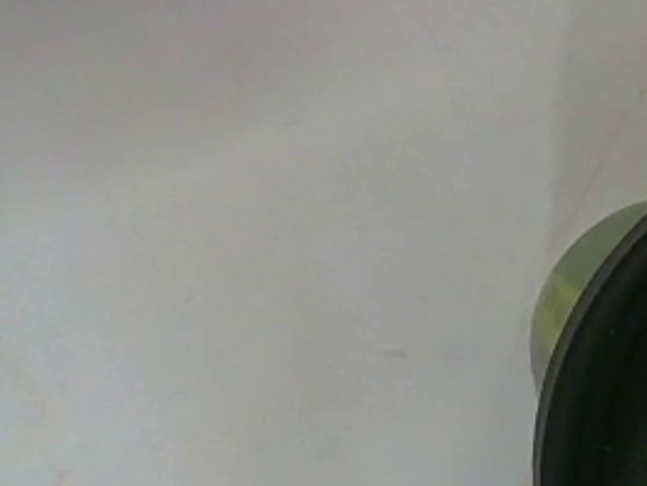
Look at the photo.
How far is it from pixel column 8, row 112 over to pixel column 216, row 8?
(a) 5.2 cm
(b) 9.9 cm
(c) 2.8 cm
(d) 18.6 cm
Answer:
a
If you measured straight from pixel column 529, row 328 to pixel column 291, row 68 with a ruler, what would you get?
(a) 8.1 cm
(b) 2.7 cm
(c) 4.7 cm
Answer:
a
What's the depth to pixel column 216, row 8?
(a) 22.4 cm
(b) 41.6 cm
(c) 77.4 cm
(d) 143.9 cm
Answer:
a
I'd like the distance from the camera to pixel column 174, row 130.
(a) 47.7 cm
(b) 22.6 cm
(c) 10.8 cm
(d) 100.3 cm
Answer:
b
how far pixel column 174, row 130 from pixel column 73, row 390
(a) 6.4 cm
(b) 9.7 cm
(c) 14.7 cm
Answer:
a
How far off is pixel column 583, row 345 from whoever took this picture?
(a) 11.1 cm
(b) 6.4 cm
Answer:
a
Say the depth of pixel column 529, row 328.
(a) 33.1 cm
(b) 22.3 cm
Answer:
b
